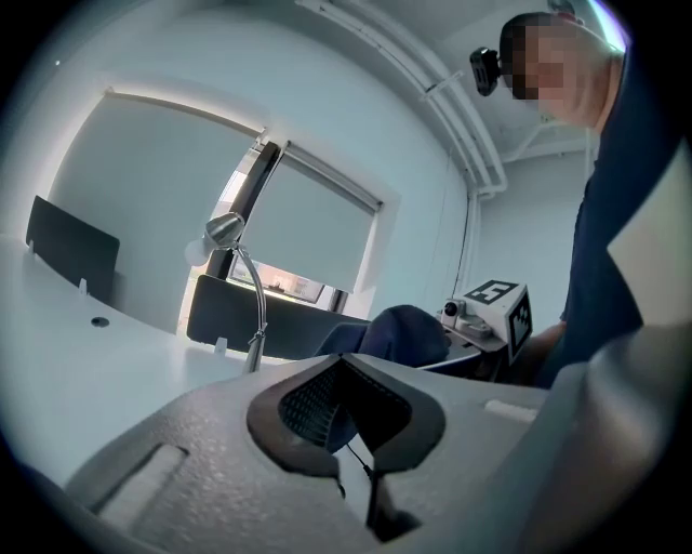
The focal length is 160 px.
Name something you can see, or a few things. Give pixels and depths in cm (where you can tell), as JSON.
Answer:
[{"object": "lamp", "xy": [225, 228], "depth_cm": 23.6}, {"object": "cloth", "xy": [404, 329]}]

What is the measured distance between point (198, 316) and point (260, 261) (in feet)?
1.256

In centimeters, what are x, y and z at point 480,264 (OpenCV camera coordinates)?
(152.4, -11.5, 152.0)

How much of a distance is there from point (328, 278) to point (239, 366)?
2.012 feet

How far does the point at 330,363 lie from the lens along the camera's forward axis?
0.312 ft

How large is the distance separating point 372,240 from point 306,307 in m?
0.631

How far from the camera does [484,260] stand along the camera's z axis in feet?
4.905

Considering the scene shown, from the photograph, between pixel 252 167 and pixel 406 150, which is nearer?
pixel 252 167

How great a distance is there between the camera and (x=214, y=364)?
40.3cm

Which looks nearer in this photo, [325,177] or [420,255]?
[325,177]

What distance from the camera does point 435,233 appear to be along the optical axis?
1192 mm

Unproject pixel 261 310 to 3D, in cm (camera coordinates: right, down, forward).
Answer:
(-14.7, 6.2, 26.6)

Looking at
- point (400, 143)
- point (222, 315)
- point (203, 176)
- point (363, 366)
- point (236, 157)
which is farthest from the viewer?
point (400, 143)

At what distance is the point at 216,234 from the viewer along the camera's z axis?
9.03 inches

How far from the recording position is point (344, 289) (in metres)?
0.986

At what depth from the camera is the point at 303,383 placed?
71 mm

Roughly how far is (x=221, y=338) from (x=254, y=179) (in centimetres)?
78.3

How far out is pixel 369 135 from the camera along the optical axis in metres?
0.814
